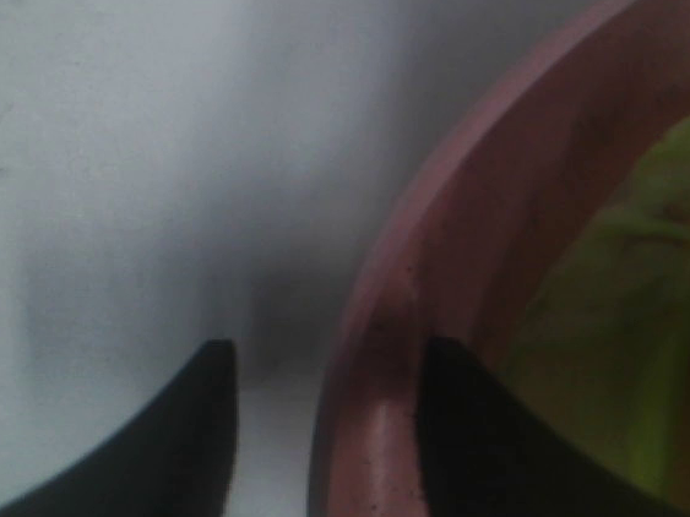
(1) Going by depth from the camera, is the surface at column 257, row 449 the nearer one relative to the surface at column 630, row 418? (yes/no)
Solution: No.
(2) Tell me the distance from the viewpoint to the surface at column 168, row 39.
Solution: Depth: 11.4 centimeters.
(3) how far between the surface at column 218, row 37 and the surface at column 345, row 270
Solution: About 5.4 centimeters, straight-line.
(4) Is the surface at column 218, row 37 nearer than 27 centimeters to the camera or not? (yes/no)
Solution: Yes.
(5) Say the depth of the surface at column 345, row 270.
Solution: 13.2 centimeters from the camera.
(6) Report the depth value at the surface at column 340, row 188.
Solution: Somewhere near 12.7 centimeters.
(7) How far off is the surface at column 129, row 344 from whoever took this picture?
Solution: Looks like 13.0 centimeters.
